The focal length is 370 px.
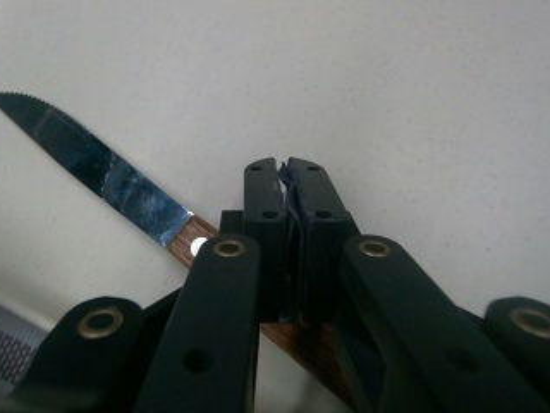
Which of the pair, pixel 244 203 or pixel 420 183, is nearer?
pixel 244 203

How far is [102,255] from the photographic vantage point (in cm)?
11.5

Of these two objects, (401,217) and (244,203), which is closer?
(244,203)

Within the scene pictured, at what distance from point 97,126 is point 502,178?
0.133m

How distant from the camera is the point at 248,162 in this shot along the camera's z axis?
0.120 meters

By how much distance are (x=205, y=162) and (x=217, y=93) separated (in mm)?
27

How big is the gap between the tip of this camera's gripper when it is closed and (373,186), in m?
0.030

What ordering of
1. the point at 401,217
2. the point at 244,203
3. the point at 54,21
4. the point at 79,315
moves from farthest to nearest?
the point at 54,21 → the point at 401,217 → the point at 244,203 → the point at 79,315

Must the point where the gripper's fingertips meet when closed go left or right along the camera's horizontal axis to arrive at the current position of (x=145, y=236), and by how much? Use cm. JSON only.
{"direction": "left", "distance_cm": 4.0}

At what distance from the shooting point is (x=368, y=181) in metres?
0.113

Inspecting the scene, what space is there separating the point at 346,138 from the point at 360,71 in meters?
0.026

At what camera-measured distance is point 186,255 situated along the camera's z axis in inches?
4.00

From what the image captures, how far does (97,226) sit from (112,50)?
73 mm

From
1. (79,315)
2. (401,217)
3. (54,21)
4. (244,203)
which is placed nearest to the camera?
(79,315)

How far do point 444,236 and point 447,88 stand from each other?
4.9 cm

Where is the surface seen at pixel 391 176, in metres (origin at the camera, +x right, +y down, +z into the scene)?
(0.034, -0.009, 0.113)

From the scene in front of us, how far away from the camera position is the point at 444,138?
0.376ft

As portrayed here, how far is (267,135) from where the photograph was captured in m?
0.122

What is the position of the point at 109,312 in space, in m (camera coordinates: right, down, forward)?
(-0.028, 0.018, 0.061)

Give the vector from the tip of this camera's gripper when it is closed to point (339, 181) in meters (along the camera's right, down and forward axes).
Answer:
(0.020, -0.003, 0.006)

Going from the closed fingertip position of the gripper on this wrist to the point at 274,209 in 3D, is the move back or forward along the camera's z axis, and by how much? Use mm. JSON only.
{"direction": "back", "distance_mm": 22}

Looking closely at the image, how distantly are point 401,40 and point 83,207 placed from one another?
0.398 feet

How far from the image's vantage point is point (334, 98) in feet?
0.407

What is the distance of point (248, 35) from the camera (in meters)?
0.138

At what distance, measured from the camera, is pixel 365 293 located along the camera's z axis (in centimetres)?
6.7

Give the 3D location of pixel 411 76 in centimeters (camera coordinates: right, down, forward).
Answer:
(4.4, -4.2, 12.3)
